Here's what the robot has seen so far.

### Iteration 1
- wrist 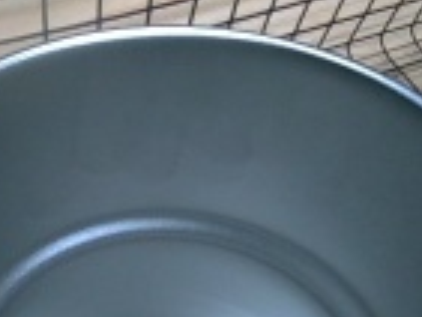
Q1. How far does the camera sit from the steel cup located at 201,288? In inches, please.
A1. About 4.9 in


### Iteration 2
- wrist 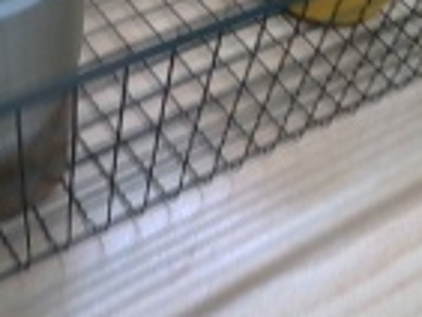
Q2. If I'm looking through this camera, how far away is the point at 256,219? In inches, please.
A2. About 8.5 in

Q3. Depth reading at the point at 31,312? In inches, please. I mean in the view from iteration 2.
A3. About 7.1 in

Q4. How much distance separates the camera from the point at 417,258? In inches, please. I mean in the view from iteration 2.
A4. About 8.6 in

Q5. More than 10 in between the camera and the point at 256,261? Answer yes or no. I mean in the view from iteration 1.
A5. No

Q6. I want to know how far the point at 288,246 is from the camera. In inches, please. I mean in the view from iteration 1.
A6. About 4.3 in

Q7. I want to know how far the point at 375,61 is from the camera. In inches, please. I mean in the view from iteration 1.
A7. About 9.0 in

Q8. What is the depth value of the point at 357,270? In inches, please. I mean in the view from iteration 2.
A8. About 8.3 in

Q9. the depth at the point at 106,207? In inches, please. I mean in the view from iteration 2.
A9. About 8.1 in

